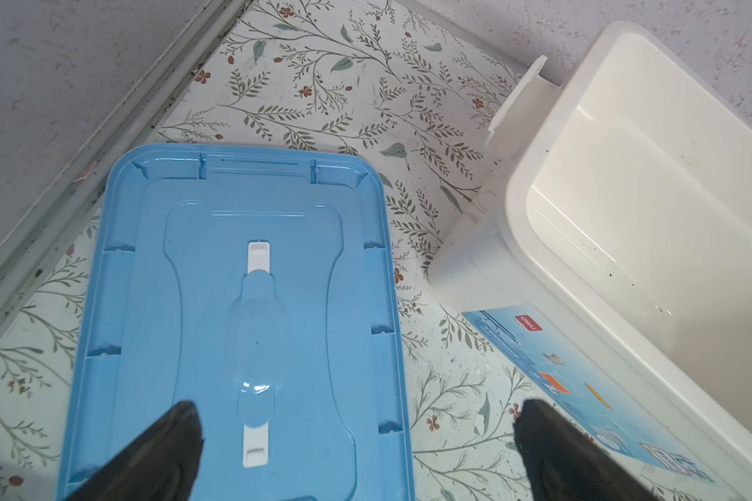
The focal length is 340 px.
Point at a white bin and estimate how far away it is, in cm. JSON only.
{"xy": [641, 223], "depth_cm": 36.0}
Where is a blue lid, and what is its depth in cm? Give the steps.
Location: (242, 299)
Edge pixels: (80, 336), (400, 339)
Size in pixels = sqrt((400 - 80)**2 + (339 - 336)**2) = 320 px
True size ~ 25.0 cm
Distance from the camera = focal length * true size / size in pixels = 340 * 25.0 / 320 = 26.6 cm
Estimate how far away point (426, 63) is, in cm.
44.0
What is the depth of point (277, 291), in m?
0.301
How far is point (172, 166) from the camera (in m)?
0.313
